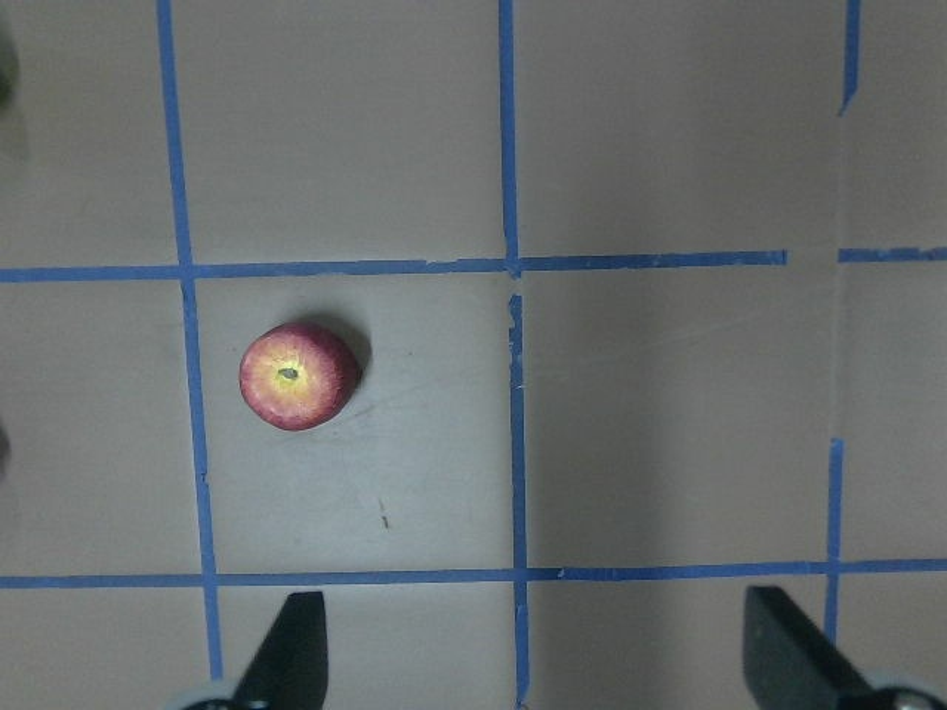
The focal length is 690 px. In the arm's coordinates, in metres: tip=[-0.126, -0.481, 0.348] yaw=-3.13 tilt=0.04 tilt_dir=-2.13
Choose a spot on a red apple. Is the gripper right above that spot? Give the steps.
Red apple: pixel (301, 373)
Going straight down, the gripper lands at: (486, 399)
Offset right in the picture ~ -0.123 m
Offset up in the picture ~ 0.027 m
Picture right, in the arm's axes = (cos(yaw), sin(yaw)) = (cos(-3.13), sin(-3.13)) = (-1.000, -0.012)
Picture up, in the arm's axes = (-sin(yaw), cos(yaw)) = (0.012, -1.000)
Move = offset right * picture right + offset up * picture up = -0.123 * (-1.000, -0.012) + 0.027 * (0.012, -1.000) = (0.123, -0.026) m
New position = tip + move = (-0.126, -0.481) + (0.123, -0.026) = (-0.003, -0.507) m
Distance to move = sqrt(0.123**2 + (-0.026)**2) = 0.126 m
Lined up (within 0.02 m)? 0.126 >= 0.02, so no
